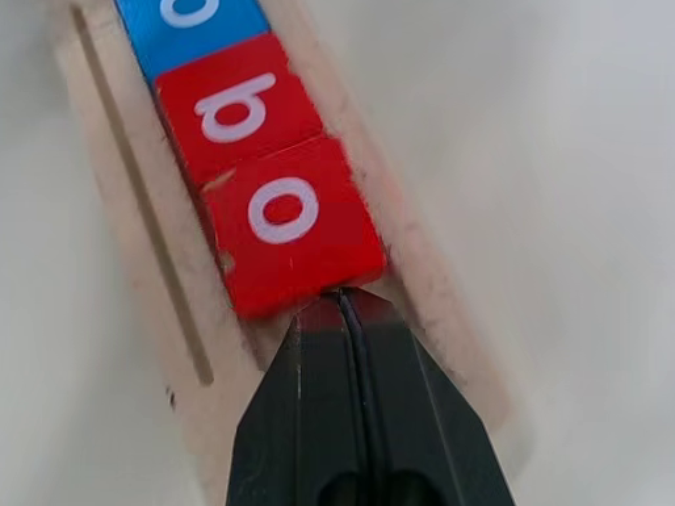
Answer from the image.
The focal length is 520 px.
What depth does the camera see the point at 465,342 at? 4.0 in.
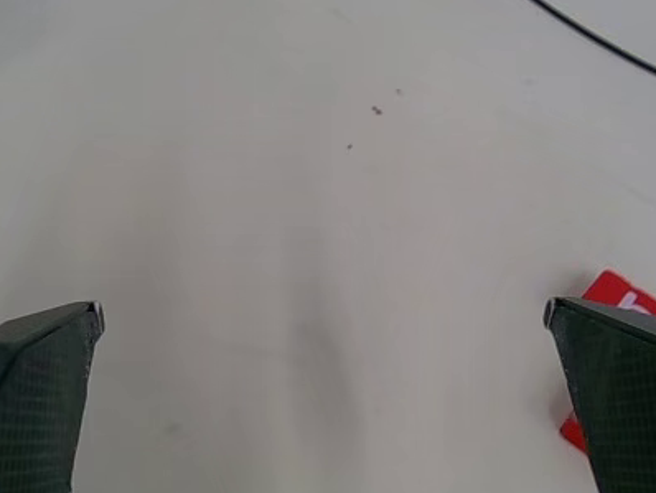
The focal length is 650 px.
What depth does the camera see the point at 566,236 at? 10.5 in.
